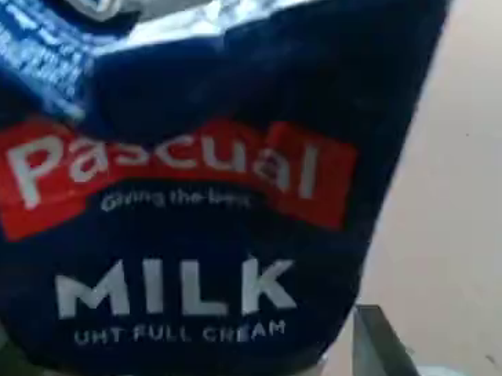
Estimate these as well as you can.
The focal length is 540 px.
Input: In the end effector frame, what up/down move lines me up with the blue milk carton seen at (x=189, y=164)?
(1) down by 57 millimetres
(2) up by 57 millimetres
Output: (2) up by 57 millimetres
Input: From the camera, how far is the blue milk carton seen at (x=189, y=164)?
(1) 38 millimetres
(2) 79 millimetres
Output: (2) 79 millimetres
